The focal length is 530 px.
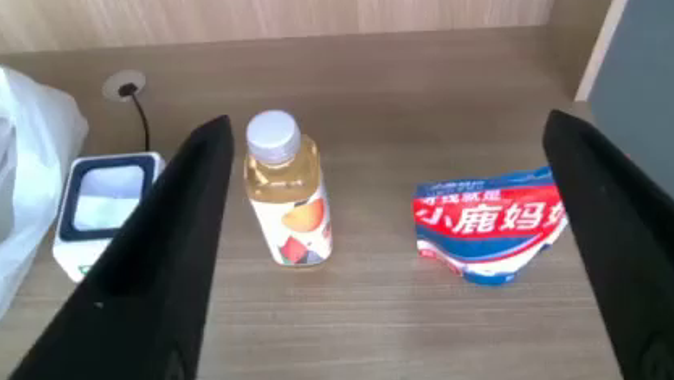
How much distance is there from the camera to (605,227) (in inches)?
4.04

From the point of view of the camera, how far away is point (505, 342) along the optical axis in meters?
0.48

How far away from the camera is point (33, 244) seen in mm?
501

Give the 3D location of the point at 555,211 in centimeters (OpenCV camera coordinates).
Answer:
(16.9, 1.6, 40.5)

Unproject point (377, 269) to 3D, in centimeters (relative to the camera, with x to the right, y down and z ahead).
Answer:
(4.0, 7.7, 52.4)

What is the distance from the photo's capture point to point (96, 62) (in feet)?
2.36

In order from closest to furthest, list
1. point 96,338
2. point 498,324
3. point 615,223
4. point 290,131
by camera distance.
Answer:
1. point 96,338
2. point 615,223
3. point 290,131
4. point 498,324

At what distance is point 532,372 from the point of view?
0.46m

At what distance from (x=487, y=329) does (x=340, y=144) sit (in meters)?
0.26

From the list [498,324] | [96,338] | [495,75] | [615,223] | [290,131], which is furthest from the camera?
[495,75]

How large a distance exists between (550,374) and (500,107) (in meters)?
0.31

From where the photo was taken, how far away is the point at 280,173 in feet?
1.31

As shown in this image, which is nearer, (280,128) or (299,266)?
(280,128)

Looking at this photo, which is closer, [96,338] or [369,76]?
[96,338]

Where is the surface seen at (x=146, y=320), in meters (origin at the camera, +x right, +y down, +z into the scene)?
(-0.028, 0.019, 0.079)

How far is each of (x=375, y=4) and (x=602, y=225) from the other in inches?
23.86

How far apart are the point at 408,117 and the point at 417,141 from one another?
3.9 cm

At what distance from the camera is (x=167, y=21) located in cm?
68.2

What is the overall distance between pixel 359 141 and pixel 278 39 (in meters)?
0.21

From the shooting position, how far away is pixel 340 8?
66.3 cm

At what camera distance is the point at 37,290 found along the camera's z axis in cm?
52.8

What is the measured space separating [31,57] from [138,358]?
0.80 meters
